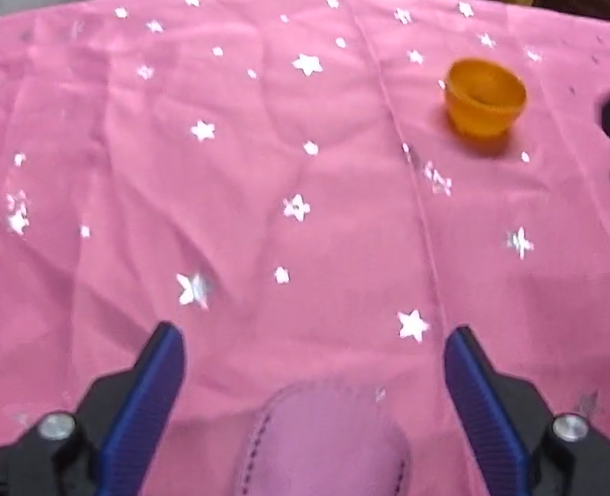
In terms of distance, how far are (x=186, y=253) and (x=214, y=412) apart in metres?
0.060

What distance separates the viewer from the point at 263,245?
174 millimetres

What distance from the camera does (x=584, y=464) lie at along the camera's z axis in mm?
62

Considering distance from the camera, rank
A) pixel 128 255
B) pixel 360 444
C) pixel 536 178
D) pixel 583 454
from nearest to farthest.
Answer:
pixel 583 454
pixel 360 444
pixel 128 255
pixel 536 178

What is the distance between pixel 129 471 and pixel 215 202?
121 millimetres

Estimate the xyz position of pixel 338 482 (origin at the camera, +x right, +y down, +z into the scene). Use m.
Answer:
(0.009, 0.062, 0.115)

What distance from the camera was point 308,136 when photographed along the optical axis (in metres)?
0.206

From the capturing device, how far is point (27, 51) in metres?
0.234

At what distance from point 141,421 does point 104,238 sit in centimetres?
10.0

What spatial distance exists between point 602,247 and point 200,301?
0.171m

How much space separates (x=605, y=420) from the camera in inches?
5.51

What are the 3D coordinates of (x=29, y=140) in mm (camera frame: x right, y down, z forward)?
(-133, -50, 196)

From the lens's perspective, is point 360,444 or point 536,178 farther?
point 536,178

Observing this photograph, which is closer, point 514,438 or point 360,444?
point 514,438

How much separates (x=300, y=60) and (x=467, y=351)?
18.7cm

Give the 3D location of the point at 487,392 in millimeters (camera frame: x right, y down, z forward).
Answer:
(36, 29, 85)

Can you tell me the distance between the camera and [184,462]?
129 mm

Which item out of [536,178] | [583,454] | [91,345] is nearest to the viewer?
[583,454]

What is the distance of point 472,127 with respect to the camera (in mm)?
209

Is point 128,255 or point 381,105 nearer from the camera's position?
point 128,255

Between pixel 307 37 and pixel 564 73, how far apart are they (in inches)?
6.49

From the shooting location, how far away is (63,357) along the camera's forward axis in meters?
0.144

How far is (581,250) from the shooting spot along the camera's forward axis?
181 millimetres
